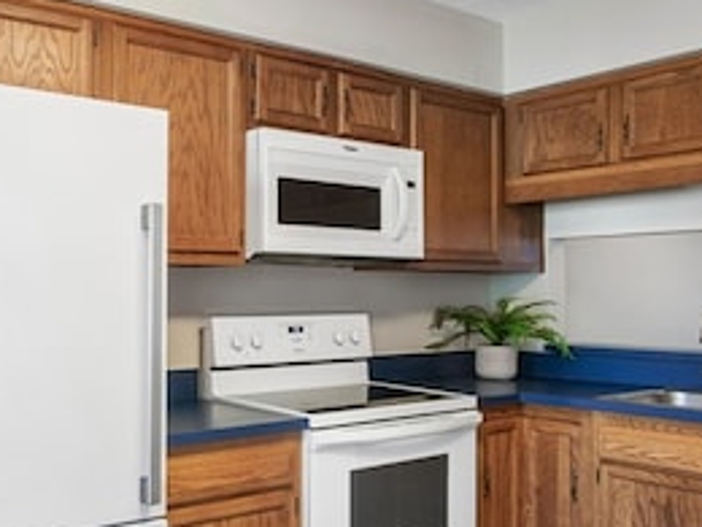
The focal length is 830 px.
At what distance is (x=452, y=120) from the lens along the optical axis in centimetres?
356

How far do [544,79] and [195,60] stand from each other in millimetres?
1634

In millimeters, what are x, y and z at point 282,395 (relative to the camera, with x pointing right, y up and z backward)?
(-257, -484, -2984)

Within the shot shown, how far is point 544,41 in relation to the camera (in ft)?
12.1

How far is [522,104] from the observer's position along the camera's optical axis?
373 centimetres

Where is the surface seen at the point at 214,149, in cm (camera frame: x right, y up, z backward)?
(-46, 37, -275)

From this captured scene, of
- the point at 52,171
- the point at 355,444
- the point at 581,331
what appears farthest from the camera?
the point at 581,331

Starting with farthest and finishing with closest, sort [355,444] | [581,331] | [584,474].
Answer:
[581,331] → [584,474] → [355,444]

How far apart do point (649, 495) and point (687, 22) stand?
171 cm

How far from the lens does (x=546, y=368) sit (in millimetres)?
3908

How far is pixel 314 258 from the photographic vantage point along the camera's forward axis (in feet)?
9.68

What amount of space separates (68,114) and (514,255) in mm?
2379

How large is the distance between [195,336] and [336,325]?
60cm

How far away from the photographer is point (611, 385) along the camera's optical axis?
359cm

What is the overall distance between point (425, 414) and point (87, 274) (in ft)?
4.47

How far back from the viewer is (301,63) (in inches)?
119

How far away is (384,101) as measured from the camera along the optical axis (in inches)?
130

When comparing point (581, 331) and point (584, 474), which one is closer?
point (584, 474)

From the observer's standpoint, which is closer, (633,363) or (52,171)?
(52,171)

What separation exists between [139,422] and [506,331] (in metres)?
2.08

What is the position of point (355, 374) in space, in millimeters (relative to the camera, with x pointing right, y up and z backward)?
(7, -451, -3349)

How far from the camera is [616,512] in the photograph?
297 centimetres
